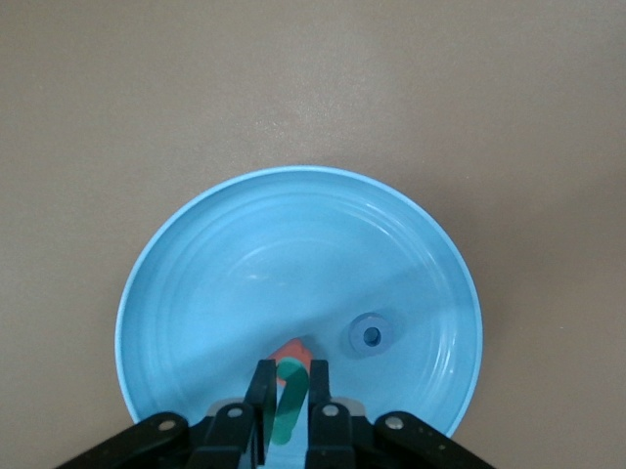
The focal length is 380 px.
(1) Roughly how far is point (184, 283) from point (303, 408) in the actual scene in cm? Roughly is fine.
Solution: 10
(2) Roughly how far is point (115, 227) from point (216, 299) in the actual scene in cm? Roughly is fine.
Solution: 7
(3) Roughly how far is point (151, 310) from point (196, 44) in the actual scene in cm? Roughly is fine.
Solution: 15
